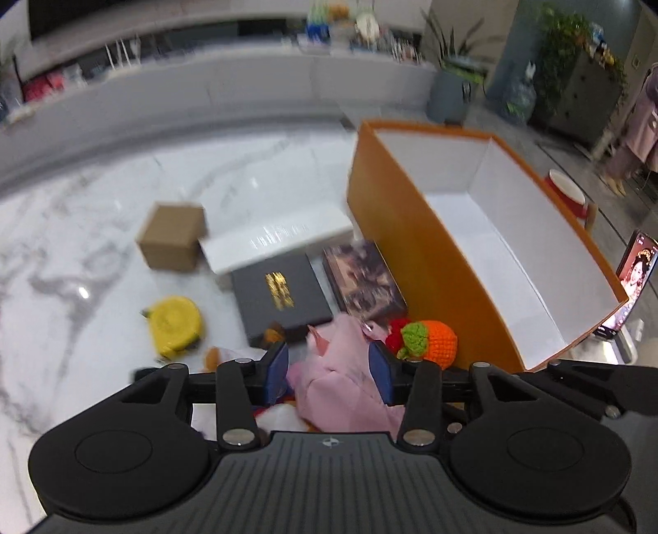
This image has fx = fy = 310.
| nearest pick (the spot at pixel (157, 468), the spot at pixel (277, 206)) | the spot at pixel (157, 468) |
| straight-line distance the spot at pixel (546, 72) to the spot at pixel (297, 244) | 263 centimetres |
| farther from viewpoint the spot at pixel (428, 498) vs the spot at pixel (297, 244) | the spot at pixel (297, 244) |
